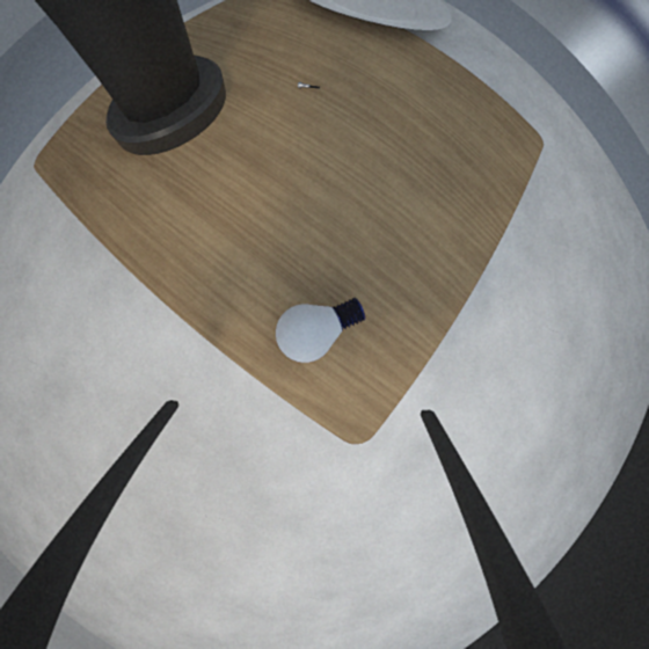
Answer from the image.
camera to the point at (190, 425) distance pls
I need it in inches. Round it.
I'd say 6 inches.
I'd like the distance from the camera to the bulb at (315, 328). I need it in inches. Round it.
I'd estimate 5 inches.
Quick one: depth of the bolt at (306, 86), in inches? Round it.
6 inches from the camera.
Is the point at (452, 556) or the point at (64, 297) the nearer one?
Pretty sure it's the point at (64, 297).
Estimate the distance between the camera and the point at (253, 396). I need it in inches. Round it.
It's 6 inches away.
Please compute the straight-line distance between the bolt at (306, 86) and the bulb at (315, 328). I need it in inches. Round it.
About 7 inches, straight-line.
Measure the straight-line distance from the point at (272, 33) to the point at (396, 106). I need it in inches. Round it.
Around 5 inches.
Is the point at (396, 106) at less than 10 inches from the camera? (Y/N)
Y.
